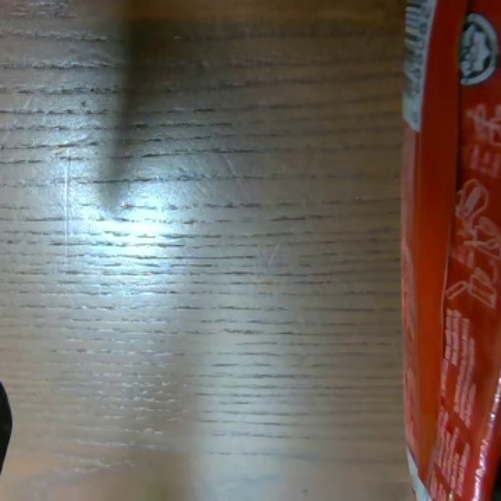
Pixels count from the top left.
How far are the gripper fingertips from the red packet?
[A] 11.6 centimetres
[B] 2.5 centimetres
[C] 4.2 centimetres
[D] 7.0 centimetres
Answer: [D] 7.0 centimetres
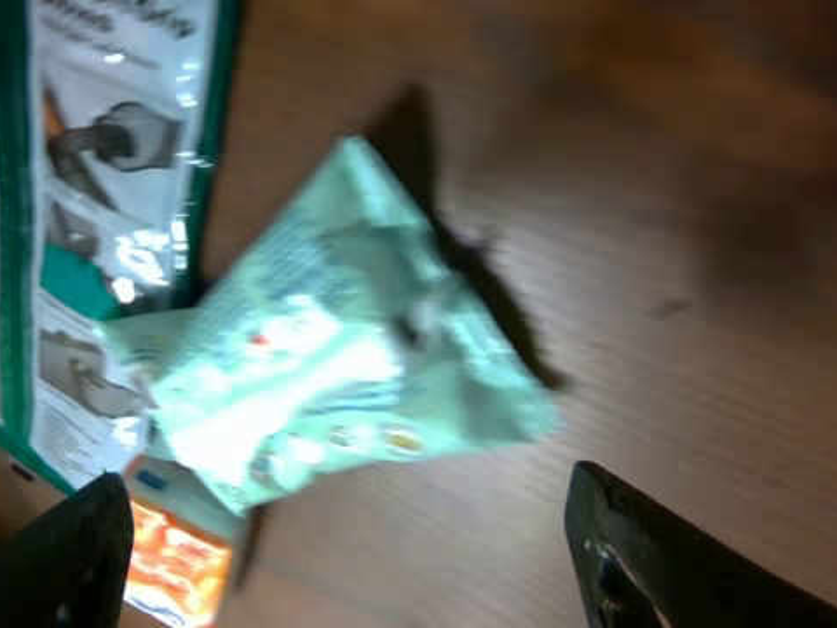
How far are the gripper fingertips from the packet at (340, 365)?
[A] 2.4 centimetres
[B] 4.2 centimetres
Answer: [B] 4.2 centimetres
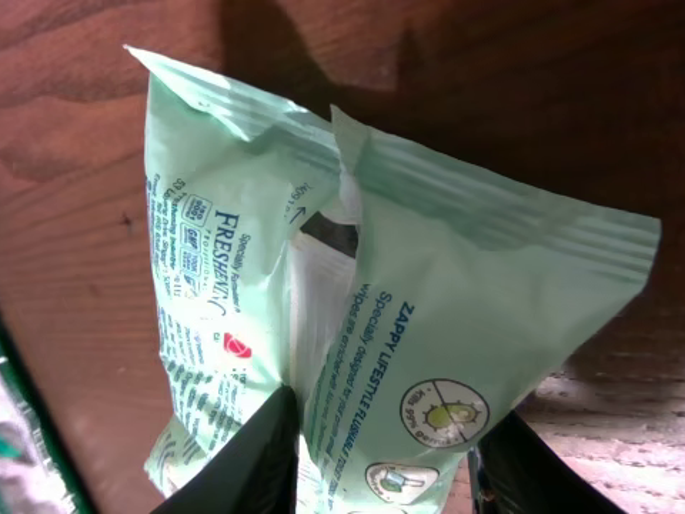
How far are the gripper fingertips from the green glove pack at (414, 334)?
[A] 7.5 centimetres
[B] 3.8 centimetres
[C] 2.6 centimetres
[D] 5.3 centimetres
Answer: [B] 3.8 centimetres
